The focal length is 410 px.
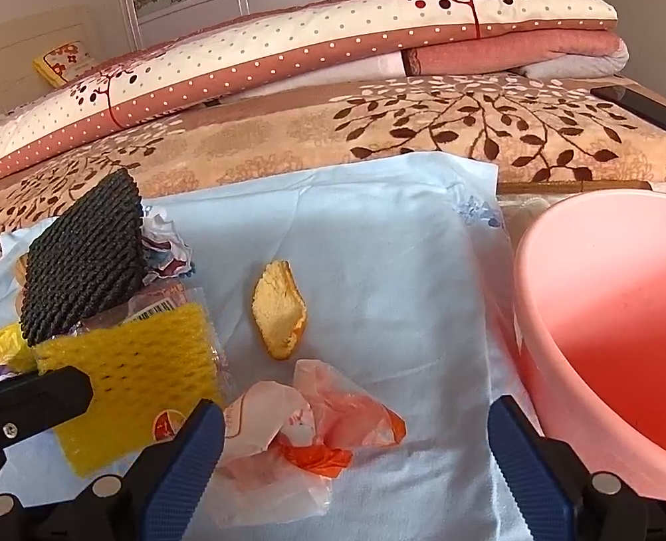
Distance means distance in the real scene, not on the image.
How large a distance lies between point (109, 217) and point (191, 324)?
8.0 cm

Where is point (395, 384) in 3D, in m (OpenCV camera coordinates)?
(0.029, 0.053, 0.183)

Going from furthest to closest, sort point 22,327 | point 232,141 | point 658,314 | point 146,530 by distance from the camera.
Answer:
point 232,141
point 658,314
point 22,327
point 146,530

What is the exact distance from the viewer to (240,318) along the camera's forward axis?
9.43 inches

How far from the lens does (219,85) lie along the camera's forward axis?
1.908 feet

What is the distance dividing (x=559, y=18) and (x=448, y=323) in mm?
543

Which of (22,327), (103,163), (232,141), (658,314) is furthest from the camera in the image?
(103,163)

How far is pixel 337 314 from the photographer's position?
0.229 meters

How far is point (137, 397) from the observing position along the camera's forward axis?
0.482 feet

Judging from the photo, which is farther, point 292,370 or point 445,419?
point 292,370

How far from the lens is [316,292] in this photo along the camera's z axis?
248mm

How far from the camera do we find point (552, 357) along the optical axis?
5.26 inches

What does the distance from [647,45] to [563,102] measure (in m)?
1.596

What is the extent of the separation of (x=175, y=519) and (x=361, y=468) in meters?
0.092

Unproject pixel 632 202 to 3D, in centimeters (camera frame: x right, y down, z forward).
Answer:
(20.0, -5.0, 22.0)

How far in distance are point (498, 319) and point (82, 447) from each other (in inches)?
7.83

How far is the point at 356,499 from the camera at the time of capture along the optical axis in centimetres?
14.0

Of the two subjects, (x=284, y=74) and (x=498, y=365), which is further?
(x=284, y=74)

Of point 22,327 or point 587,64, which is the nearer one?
point 22,327

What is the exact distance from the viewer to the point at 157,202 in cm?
35.9

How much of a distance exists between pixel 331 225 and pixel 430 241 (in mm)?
77

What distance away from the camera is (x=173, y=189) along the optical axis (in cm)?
42.9

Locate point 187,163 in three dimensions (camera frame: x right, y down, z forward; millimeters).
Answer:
(-171, -126, 449)
